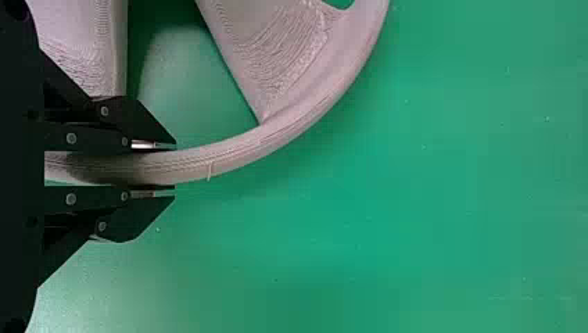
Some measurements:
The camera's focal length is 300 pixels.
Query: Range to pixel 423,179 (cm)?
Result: Roughly 26.9 centimetres
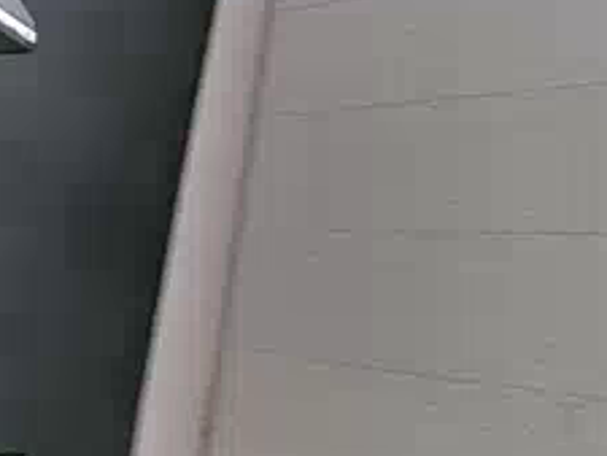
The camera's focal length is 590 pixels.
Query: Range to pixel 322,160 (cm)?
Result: Roughly 139.9 centimetres
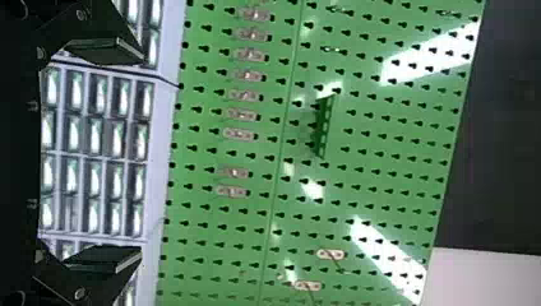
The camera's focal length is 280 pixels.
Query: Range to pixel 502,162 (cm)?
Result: Roughly 88.2 centimetres
